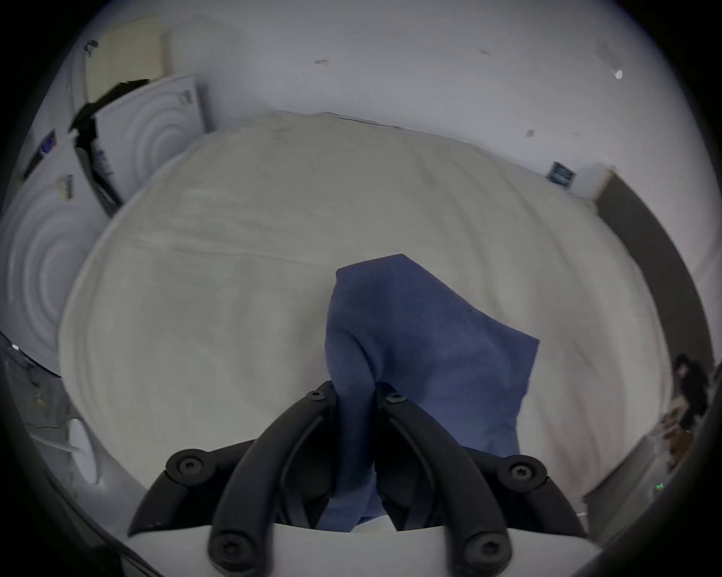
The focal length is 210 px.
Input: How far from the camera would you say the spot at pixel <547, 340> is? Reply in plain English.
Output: Approximately 22 cm.
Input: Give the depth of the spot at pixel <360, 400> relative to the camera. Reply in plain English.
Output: Somewhere near 9 cm.
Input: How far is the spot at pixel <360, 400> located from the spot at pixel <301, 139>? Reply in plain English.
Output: Looks like 63 cm.
